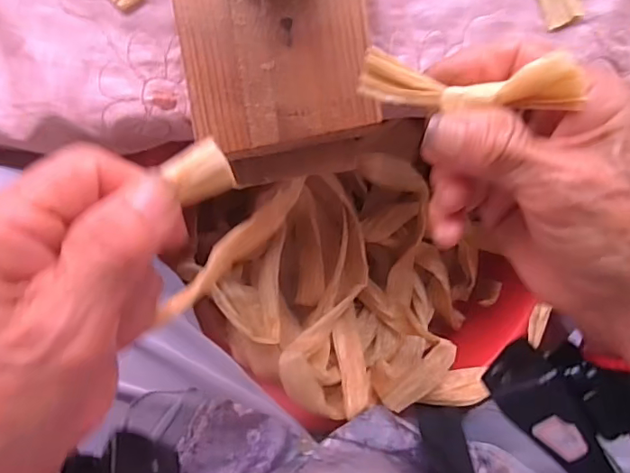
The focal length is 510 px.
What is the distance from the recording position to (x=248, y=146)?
24.1cm

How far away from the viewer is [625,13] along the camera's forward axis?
0.287m

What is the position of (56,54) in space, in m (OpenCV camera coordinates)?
(-0.130, -0.092, 0.270)

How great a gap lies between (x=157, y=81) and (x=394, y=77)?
0.477ft

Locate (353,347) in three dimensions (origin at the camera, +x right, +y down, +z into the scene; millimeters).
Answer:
(29, 82, 379)

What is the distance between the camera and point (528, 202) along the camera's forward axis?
0.175m

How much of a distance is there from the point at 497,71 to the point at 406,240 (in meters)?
0.243

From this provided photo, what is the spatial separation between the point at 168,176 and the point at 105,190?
2.1cm

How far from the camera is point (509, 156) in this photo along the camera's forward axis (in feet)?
0.568

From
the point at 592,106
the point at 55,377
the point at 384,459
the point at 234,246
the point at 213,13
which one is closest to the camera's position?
the point at 55,377

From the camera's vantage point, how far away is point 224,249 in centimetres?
25.6

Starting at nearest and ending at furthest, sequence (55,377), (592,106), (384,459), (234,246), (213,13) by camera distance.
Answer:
(55,377), (592,106), (213,13), (234,246), (384,459)

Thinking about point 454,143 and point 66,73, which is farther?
point 66,73

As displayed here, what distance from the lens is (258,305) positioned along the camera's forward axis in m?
0.373

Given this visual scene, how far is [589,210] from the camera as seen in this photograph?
0.536ft

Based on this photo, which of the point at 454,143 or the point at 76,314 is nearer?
the point at 76,314

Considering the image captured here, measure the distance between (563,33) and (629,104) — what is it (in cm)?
13.7

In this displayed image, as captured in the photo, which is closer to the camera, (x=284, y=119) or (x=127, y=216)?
(x=127, y=216)

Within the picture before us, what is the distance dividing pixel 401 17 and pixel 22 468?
0.855ft

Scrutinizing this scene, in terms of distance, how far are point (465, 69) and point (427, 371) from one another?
223 millimetres

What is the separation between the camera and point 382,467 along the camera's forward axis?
29.6 cm

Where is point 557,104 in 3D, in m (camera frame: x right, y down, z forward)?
(0.087, -0.047, 0.178)

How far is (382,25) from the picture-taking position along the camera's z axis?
27.7 cm
